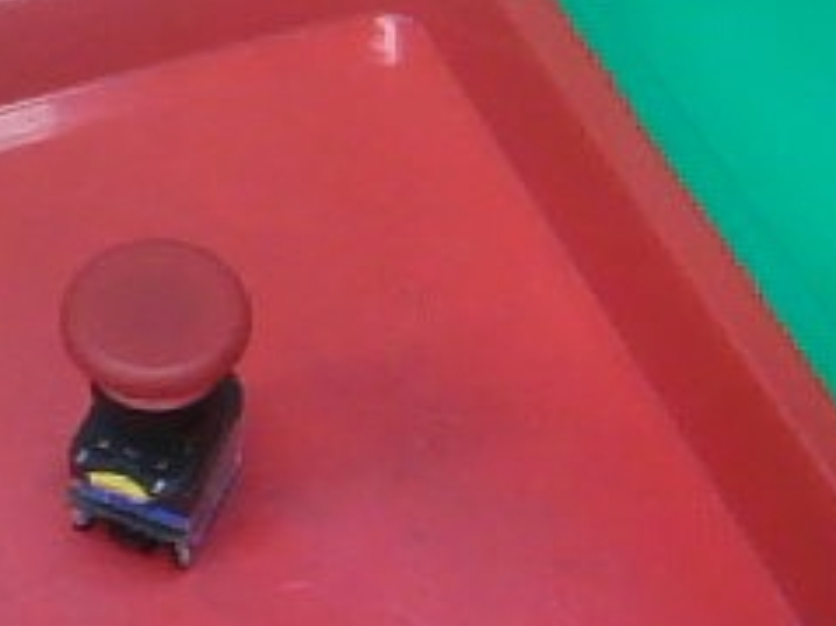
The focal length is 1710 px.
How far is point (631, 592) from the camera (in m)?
0.40
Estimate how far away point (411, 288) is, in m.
0.45
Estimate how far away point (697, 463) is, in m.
0.42
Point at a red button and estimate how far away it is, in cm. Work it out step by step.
Location: (155, 309)
Edge pixels: (95, 382), (216, 260)
Apparent size = sqrt((216 - 95)^2 + (382 - 260)^2) = 172 px
Physical size ≈ 3.6 cm
Distance = focal length * physical size / apparent size = 1710 * 3.6 / 172 = 35.8 cm
